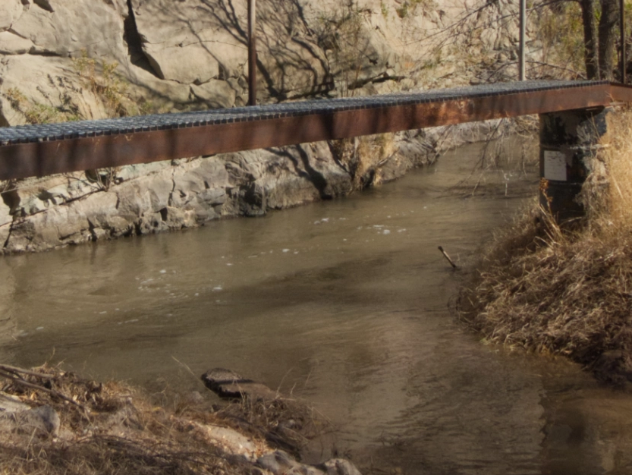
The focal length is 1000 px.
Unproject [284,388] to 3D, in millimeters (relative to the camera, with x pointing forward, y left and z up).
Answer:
(7321, 240, -1077)

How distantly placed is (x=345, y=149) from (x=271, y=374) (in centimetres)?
772

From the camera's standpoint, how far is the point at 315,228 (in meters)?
12.7

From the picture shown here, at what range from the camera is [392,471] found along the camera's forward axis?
5.95 m

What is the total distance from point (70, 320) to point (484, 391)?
3820mm

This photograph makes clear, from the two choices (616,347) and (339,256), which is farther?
(339,256)

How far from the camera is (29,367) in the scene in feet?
24.4

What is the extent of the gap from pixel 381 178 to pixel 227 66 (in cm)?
287

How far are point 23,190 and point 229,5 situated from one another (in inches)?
178

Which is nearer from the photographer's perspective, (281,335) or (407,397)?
(407,397)

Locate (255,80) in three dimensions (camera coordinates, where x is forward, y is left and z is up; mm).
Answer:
(5783, 356, 917)

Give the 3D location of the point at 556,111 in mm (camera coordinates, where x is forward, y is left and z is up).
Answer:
(8723, -2007, 1078)

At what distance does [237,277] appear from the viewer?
34.7 ft

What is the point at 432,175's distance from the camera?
15.5 m

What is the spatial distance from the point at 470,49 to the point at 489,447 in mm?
9087

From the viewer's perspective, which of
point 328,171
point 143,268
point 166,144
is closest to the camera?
point 166,144

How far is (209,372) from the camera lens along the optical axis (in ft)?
24.5

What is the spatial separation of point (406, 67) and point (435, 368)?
9379mm

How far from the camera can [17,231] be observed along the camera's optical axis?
11782mm

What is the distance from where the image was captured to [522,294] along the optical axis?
8.55 m

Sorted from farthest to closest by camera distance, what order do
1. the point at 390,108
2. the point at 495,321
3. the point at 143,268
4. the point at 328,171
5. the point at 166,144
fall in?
the point at 328,171
the point at 143,268
the point at 495,321
the point at 390,108
the point at 166,144

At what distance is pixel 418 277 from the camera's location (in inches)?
408

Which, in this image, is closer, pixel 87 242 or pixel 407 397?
pixel 407 397
